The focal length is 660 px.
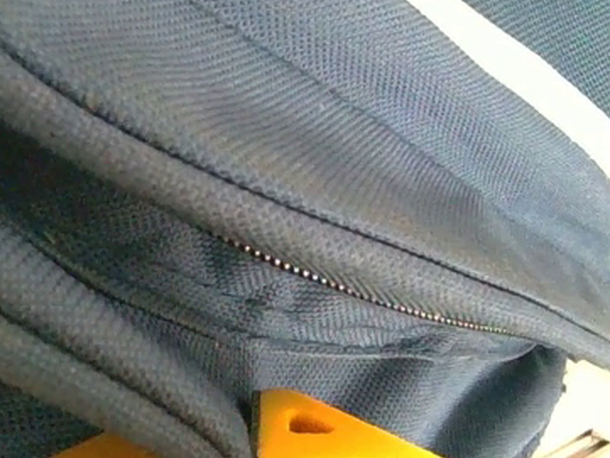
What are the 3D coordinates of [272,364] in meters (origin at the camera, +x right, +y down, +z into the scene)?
(-0.005, 0.020, 0.099)

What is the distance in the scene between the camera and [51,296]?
0.06 metres

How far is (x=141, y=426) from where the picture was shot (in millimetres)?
66

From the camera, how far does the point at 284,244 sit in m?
0.08

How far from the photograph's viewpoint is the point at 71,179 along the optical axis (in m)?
0.07

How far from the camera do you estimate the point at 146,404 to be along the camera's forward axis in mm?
67

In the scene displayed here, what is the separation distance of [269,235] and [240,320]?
0.78 inches

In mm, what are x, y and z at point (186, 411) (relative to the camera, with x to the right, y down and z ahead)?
(-12, 19, 69)

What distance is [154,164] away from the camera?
0.07m

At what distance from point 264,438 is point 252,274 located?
0.070ft

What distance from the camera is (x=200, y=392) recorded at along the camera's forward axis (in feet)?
0.23

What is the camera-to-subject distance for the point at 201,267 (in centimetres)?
8.5

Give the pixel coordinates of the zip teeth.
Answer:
[350, 291]

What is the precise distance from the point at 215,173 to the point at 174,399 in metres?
0.02

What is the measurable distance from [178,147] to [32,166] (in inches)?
0.66
